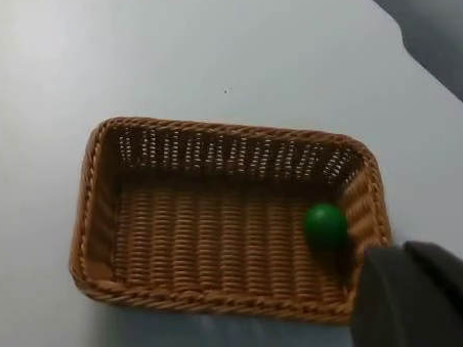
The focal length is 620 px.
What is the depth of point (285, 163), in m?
0.669
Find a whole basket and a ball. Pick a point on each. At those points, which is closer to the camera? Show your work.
Whole basket: pixel (198, 295), depth ≈ 55.0 cm
Ball: pixel (326, 225), depth ≈ 62.2 cm
Compare the depths: 55.0 < 62.2
Answer: whole basket
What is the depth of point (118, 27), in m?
0.803
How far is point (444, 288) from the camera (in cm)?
10.1
